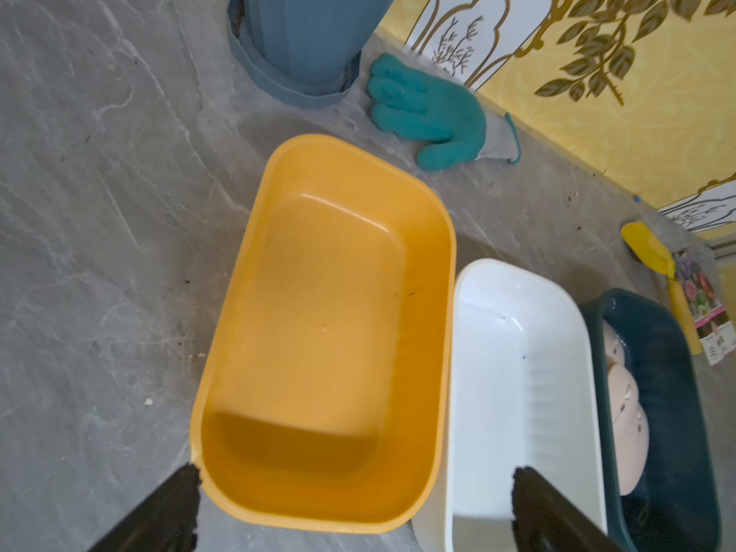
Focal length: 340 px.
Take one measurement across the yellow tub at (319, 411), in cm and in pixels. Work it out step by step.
Real size ~ 24.7 cm
Edges: (290, 527), (393, 167)
Apparent size = sqrt((393 - 290)**2 + (527 - 167)**2) = 374 px
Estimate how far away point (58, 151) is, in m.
0.24
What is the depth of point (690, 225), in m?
0.65
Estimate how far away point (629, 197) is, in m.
0.57
